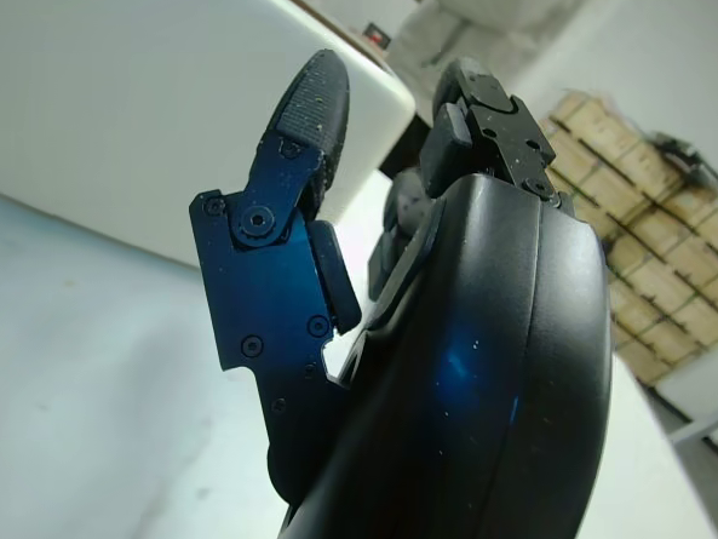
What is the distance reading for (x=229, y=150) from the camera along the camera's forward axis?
0.621ft

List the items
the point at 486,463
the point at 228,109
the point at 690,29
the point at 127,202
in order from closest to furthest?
1. the point at 486,463
2. the point at 228,109
3. the point at 127,202
4. the point at 690,29

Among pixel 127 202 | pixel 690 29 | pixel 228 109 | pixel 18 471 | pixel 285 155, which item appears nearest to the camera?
pixel 285 155

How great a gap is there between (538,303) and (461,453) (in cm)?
2.9

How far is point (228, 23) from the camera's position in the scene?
15.2 cm

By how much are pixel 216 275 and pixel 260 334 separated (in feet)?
0.049

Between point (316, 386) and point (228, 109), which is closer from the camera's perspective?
point (316, 386)

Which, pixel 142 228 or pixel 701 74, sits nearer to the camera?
pixel 142 228

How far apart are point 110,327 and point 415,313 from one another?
186mm

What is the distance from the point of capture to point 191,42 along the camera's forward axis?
0.155 metres

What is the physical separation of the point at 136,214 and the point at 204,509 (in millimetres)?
158

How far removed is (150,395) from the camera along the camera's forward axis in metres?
0.176

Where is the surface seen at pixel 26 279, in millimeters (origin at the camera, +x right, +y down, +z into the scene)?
(-168, 5, 177)

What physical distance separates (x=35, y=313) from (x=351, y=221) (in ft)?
0.945

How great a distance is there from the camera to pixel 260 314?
71 millimetres

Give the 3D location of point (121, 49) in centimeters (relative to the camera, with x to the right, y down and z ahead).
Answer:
(-10.5, -9.7, 15.4)

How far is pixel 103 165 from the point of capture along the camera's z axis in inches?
7.36

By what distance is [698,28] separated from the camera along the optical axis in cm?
223.6

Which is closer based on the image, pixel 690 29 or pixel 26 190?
pixel 26 190

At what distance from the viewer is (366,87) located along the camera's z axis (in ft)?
0.570

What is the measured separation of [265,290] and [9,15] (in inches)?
7.19

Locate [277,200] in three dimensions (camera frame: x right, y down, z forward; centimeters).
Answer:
(-1.7, -1.4, 7.5)

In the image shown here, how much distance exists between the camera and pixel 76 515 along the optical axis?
13.4 centimetres
